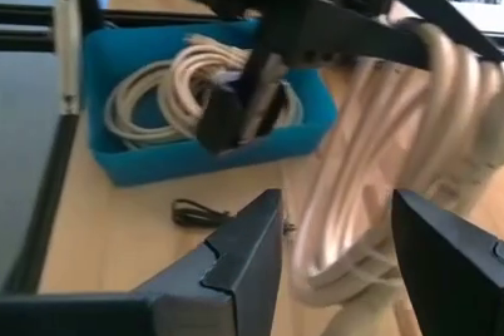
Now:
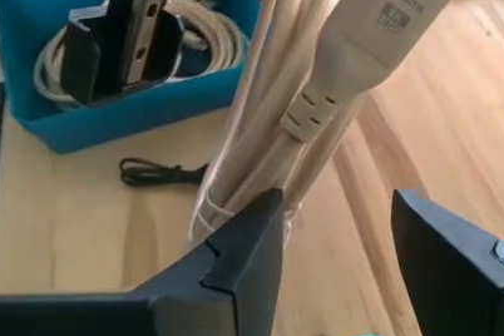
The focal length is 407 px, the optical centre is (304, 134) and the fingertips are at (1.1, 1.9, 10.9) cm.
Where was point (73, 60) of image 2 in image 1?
[215, 116]
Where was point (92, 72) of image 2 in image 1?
[231, 127]
